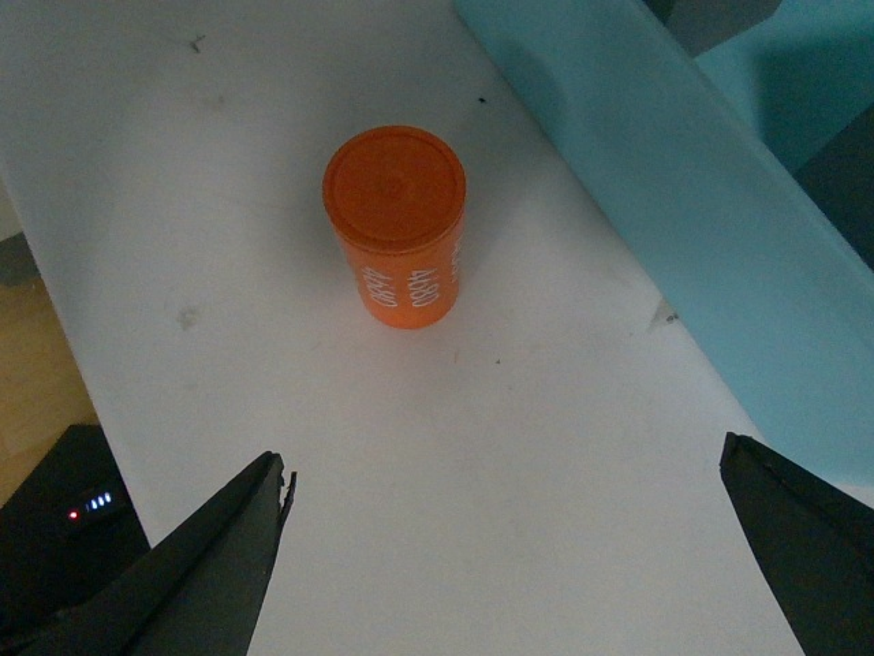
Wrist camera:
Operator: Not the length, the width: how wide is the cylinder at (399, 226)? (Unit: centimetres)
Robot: About 3.9 centimetres.
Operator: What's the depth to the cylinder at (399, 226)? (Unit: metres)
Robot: About 0.164 metres.
